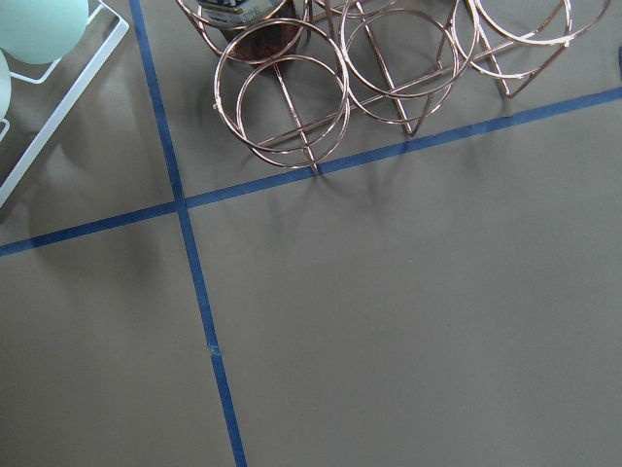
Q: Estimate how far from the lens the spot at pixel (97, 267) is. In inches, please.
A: 16.5 inches.
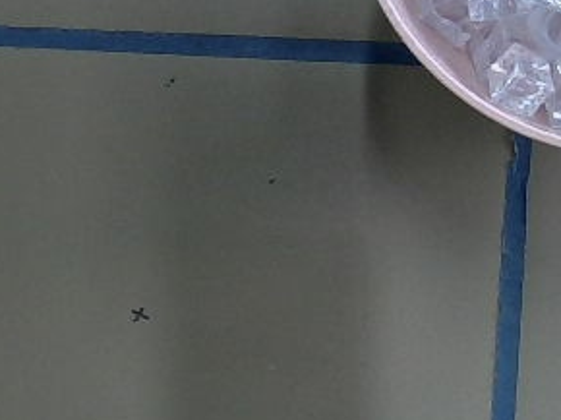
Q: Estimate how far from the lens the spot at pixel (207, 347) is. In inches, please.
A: 16.4 inches.
